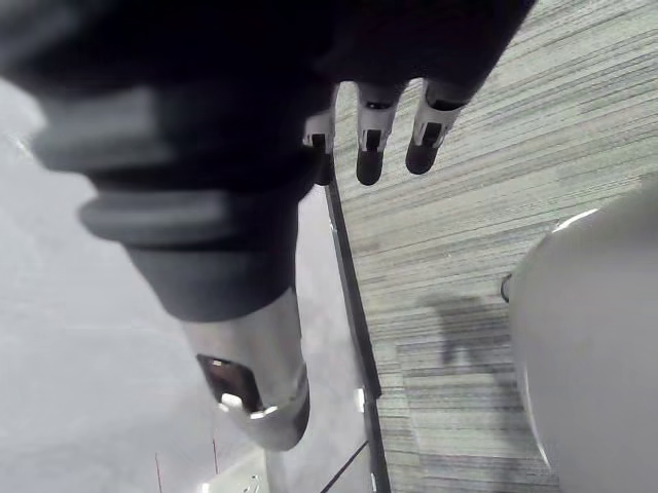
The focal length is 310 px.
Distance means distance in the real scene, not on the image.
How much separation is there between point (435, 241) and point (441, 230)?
2.4 cm

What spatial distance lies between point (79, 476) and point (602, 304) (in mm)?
318

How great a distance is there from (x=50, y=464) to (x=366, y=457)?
19.33 inches

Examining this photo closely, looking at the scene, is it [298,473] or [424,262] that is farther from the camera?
[424,262]

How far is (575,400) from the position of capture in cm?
13.9

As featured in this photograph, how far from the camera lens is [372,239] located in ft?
2.176

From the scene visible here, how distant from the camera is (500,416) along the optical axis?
1.684 ft

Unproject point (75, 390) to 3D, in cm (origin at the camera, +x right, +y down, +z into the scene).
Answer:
(-17.2, 9.4, 21.6)

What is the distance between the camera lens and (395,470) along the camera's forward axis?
58.7 cm

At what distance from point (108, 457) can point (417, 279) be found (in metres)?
0.524

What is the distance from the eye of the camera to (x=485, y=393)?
0.528 meters

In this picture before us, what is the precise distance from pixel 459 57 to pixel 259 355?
0.079m

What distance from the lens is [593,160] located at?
0.493 meters

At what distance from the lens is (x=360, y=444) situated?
0.544 meters

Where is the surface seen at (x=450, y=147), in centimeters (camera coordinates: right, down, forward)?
(25.3, -21.5, 60.6)

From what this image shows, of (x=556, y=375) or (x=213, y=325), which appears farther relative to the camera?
(x=556, y=375)

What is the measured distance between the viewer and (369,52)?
0.061 meters

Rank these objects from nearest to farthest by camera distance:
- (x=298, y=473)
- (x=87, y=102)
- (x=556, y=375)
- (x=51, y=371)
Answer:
(x=87, y=102), (x=556, y=375), (x=51, y=371), (x=298, y=473)

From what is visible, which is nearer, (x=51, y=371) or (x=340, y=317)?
(x=51, y=371)

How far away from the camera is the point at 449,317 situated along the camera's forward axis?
1.869 feet

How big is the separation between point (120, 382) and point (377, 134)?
26.0 cm

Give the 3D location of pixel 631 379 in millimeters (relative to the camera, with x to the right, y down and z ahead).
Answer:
(128, 50, 124)

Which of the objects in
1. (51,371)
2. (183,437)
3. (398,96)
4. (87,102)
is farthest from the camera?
(183,437)
